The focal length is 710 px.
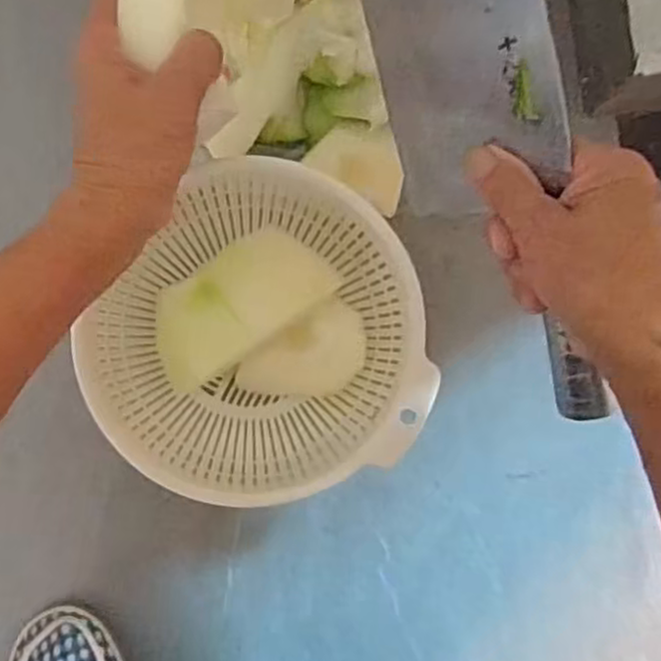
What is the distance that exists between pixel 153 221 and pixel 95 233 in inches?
1.40

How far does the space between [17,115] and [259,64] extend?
0.199 meters

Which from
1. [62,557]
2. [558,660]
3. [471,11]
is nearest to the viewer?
[471,11]

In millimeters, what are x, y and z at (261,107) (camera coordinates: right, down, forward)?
(-51, -151, 493)

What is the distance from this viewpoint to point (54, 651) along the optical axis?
1.488 feet

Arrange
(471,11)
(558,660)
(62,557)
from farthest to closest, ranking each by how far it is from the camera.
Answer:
(558,660) > (62,557) > (471,11)

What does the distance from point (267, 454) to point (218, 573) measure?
9.6 cm

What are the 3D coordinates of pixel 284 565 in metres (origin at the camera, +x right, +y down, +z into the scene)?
(-0.037, 0.173, 0.507)

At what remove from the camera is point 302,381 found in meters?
0.484

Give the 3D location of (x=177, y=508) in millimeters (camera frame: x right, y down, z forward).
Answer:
(-113, 130, 497)

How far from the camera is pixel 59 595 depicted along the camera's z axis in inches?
18.95

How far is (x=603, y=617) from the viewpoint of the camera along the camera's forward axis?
53.4 centimetres

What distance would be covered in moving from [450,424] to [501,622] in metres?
0.152

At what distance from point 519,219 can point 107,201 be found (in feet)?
0.631

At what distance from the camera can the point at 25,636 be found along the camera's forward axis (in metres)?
0.467

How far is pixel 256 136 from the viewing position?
499 millimetres

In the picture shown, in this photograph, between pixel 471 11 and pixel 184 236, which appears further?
pixel 184 236

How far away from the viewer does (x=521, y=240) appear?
1.130 feet

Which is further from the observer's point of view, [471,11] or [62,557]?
[62,557]

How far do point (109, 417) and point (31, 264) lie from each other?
144 millimetres

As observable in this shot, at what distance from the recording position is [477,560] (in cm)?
52.4

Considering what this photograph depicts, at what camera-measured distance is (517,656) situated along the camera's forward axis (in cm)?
52.7
